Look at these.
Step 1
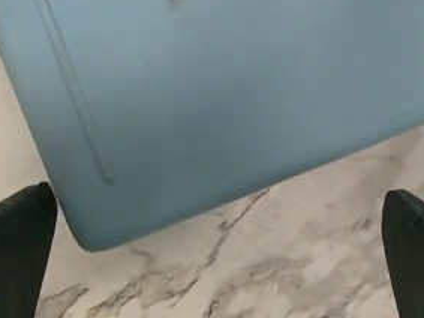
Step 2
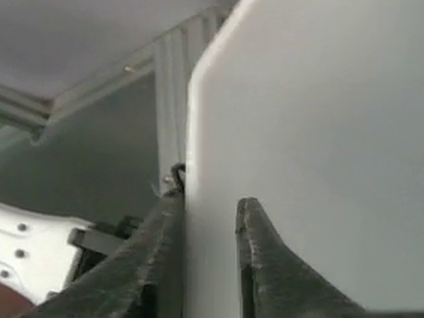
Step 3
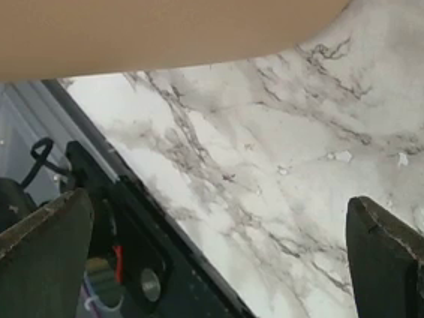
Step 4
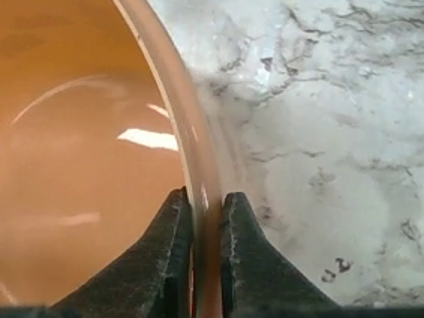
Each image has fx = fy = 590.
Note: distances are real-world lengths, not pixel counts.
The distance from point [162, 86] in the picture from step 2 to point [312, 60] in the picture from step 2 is 0.481 m.
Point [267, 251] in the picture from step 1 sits 0.240 m from the camera.
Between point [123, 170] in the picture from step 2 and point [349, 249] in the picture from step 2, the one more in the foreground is point [349, 249] in the picture from step 2.
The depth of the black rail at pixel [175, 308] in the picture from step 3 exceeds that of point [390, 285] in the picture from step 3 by 0.419 m.
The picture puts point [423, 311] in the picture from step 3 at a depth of 0.084 m.
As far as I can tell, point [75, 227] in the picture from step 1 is 0.144 m from the camera.
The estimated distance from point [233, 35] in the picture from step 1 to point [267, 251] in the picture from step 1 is 0.120 m.
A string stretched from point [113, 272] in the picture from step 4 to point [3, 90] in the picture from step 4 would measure 0.232 m.
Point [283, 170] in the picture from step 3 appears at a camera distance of 0.400 m.
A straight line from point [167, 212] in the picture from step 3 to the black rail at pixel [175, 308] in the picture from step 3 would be 0.085 m long.
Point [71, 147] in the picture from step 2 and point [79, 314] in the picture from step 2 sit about 0.674 m from each other.
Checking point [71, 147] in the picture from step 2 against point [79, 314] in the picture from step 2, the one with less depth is point [79, 314] in the picture from step 2.
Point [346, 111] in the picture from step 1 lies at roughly 0.151 m from the camera.
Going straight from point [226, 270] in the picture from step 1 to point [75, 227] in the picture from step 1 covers 0.106 m.
